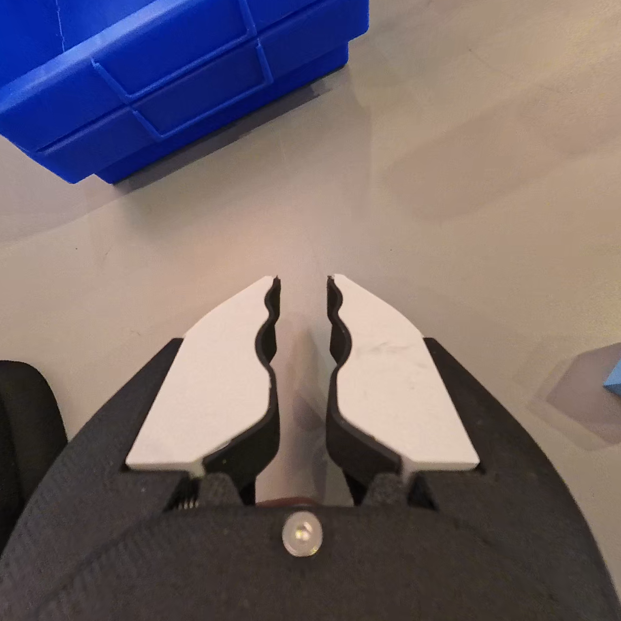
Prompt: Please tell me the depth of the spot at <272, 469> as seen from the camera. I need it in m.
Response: 0.150 m or so.

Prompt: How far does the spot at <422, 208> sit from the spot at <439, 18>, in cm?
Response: Around 14.5 cm.

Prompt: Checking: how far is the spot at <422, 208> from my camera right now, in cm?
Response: The camera is 17.4 cm from the spot at <422, 208>.

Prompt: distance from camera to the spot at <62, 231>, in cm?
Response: Close to 22.8 cm.

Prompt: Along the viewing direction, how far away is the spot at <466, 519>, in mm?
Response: 55 mm, roughly.

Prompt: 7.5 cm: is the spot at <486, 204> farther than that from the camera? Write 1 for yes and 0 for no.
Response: 1

